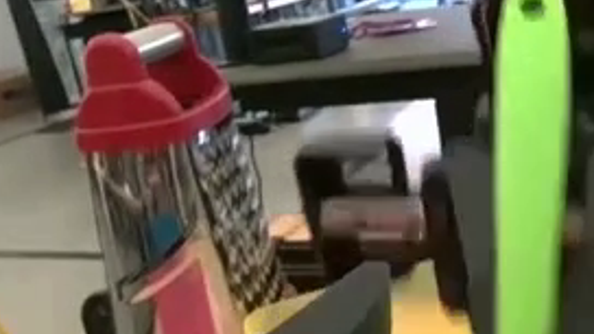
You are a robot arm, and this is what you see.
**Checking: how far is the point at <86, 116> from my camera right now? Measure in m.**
0.465 meters

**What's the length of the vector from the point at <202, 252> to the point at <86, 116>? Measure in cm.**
11.4 centimeters

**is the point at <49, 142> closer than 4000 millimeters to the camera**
no

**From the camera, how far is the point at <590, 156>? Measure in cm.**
19.0 centimeters

